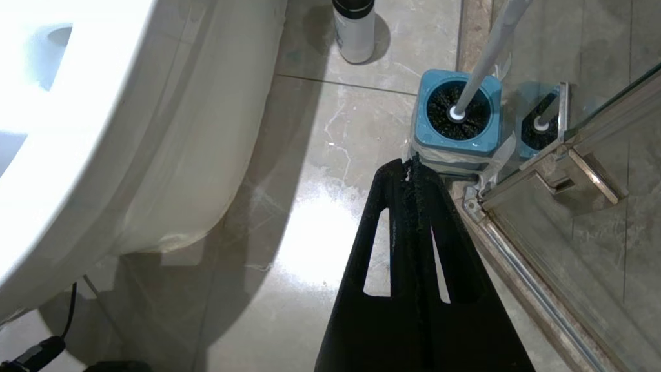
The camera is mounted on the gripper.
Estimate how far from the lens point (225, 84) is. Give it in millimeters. ~555 millimeters
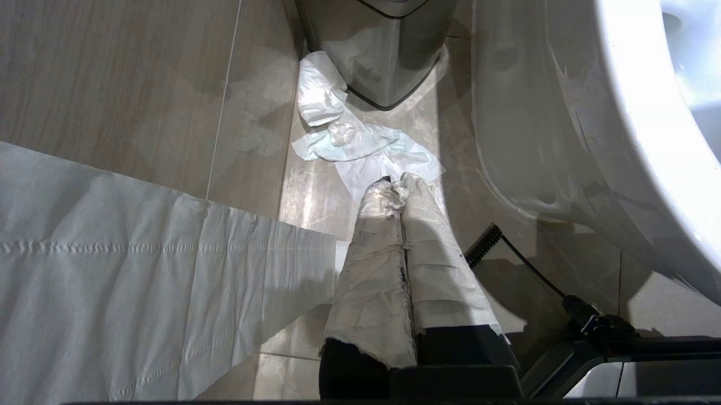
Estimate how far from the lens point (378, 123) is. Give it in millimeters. ~709 millimeters
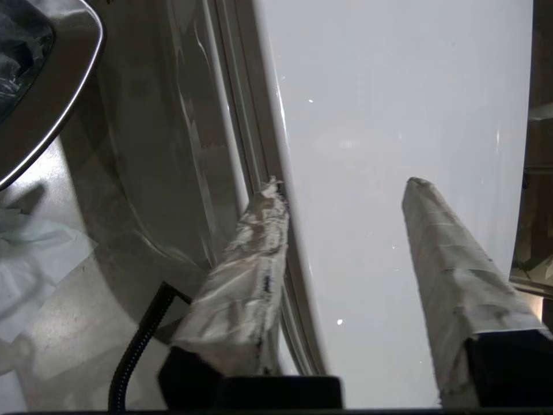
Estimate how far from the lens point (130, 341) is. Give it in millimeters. ~677 millimeters
